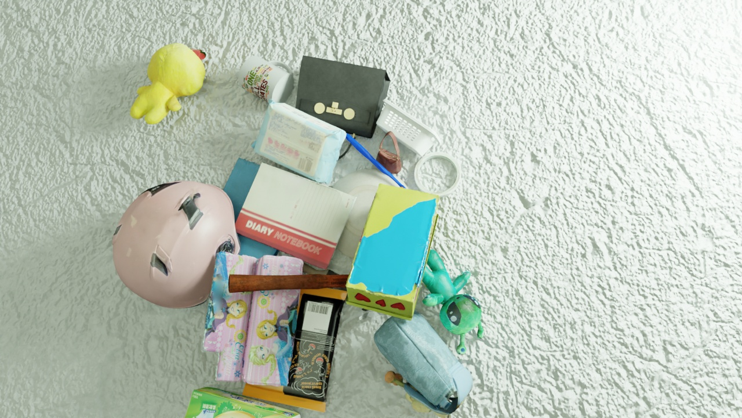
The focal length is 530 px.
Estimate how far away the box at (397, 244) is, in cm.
93.3
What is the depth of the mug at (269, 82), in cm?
113.0
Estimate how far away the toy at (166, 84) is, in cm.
114.2
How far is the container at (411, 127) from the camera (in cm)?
105.5
